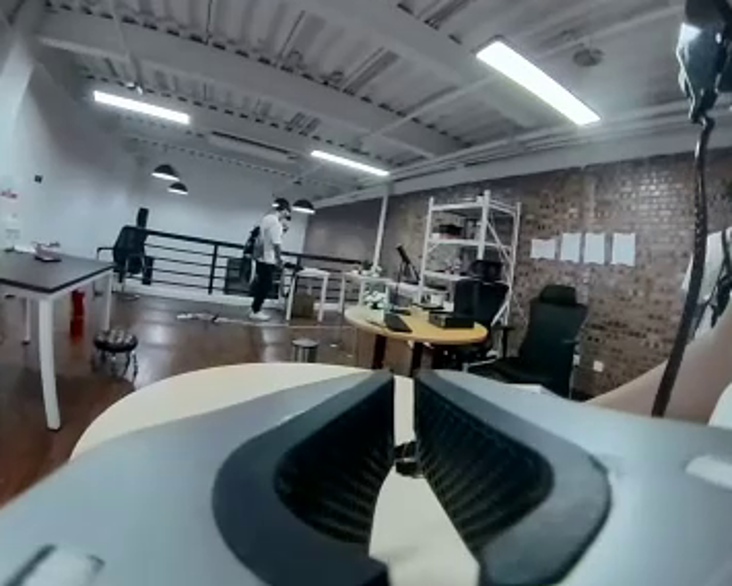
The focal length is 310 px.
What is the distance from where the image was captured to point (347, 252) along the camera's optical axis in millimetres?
3871

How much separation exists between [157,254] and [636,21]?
4.784m

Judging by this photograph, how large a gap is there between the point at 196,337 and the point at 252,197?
7.168 ft

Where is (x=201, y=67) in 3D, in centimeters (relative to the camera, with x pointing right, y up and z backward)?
(-133.9, 164.4, -190.6)

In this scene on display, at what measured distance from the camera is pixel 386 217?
3.742 m

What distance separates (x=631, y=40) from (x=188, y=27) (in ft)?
9.747

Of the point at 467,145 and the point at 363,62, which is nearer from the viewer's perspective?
the point at 363,62

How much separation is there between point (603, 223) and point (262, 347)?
2.759m

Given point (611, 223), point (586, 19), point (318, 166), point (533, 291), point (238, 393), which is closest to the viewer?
point (238, 393)

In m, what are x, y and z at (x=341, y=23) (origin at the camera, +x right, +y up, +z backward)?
(-0.179, 1.369, -1.253)

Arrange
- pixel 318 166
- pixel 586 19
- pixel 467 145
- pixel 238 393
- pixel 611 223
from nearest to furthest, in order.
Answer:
pixel 238 393
pixel 586 19
pixel 611 223
pixel 467 145
pixel 318 166

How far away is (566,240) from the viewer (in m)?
2.056

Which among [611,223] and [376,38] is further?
[611,223]

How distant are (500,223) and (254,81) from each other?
8.004ft

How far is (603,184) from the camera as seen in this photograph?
69.93 inches

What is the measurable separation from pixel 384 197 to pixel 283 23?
225.2 cm

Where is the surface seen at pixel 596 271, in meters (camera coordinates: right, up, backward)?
(1.613, 0.095, -1.842)

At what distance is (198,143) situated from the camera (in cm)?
352.8

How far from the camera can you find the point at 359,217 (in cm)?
377.6

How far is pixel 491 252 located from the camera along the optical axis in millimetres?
2589

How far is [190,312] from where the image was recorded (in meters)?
3.038

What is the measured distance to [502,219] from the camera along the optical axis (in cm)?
258.5
